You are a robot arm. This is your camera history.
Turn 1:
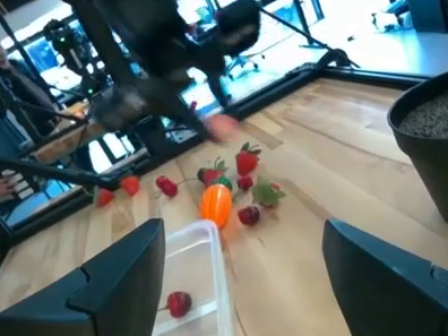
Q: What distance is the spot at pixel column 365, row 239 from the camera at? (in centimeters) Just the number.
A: 9.1
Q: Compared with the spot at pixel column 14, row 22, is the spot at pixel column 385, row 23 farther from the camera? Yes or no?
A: Yes
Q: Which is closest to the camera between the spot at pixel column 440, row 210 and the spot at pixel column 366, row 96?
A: spot at pixel column 440, row 210
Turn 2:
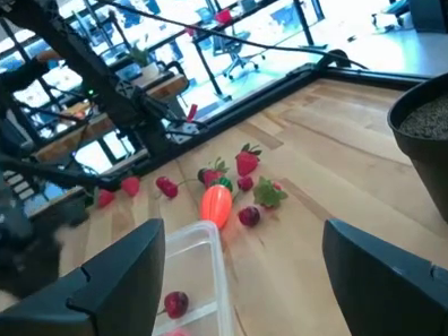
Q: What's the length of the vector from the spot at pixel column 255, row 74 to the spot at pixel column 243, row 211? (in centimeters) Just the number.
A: 331.7
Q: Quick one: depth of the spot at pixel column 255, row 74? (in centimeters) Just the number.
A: 358.8
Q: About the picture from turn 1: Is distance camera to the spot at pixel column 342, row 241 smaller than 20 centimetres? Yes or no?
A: Yes
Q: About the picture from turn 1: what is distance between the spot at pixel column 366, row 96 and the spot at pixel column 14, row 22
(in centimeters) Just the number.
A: 327.3
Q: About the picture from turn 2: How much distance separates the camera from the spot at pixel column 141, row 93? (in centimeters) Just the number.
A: 71.1
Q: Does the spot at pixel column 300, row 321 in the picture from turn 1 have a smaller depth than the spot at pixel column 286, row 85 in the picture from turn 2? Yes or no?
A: Yes
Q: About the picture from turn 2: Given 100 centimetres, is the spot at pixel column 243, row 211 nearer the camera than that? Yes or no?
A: Yes
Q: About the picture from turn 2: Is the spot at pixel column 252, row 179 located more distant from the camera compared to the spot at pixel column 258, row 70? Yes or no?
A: No
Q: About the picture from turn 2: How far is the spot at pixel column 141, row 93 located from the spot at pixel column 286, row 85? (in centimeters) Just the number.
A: 30.0
